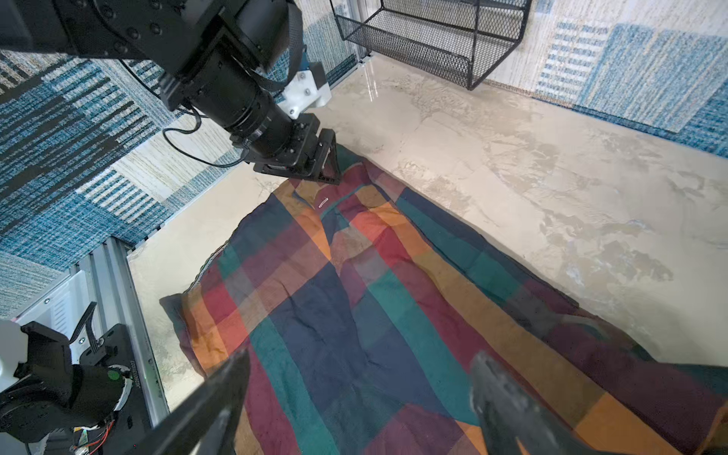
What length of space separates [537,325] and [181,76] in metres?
0.374

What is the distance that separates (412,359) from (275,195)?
0.335 meters

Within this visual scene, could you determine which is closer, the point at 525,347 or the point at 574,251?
the point at 525,347

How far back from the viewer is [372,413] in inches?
10.77

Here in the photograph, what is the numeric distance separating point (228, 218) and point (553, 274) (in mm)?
512

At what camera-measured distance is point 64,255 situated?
50.0 centimetres

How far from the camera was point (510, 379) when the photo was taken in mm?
77

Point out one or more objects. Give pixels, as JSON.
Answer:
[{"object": "black wire shelf", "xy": [433, 35]}]

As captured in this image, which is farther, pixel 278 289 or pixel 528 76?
pixel 528 76

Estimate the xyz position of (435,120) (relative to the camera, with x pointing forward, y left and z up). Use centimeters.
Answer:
(47.6, -14.0, 18.0)

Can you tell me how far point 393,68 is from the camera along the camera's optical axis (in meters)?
0.595

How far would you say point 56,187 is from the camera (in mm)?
446

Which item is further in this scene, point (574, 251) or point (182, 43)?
point (574, 251)

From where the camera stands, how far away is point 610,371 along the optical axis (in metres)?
0.206

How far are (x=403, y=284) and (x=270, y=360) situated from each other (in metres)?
0.192

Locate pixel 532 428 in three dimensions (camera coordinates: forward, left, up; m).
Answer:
(0.063, -0.043, -0.047)

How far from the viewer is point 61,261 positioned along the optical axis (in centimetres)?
50.3

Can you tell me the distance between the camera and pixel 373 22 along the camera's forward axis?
1.866 feet
